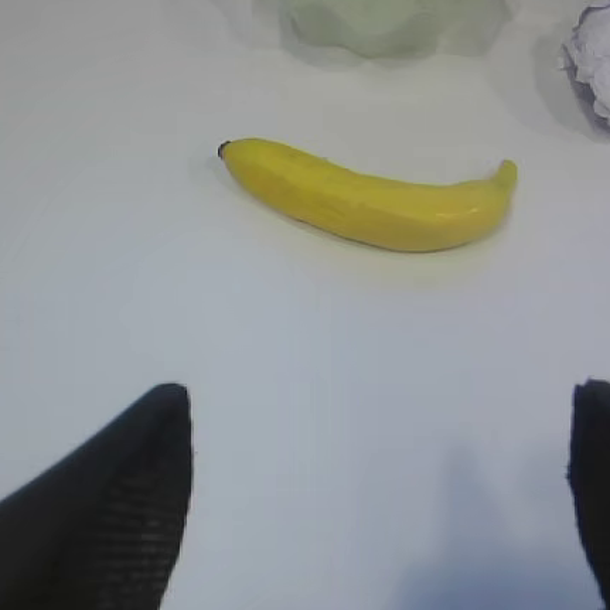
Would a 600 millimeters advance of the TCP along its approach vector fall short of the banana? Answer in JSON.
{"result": false}

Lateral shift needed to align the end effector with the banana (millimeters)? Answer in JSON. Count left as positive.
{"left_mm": 6}

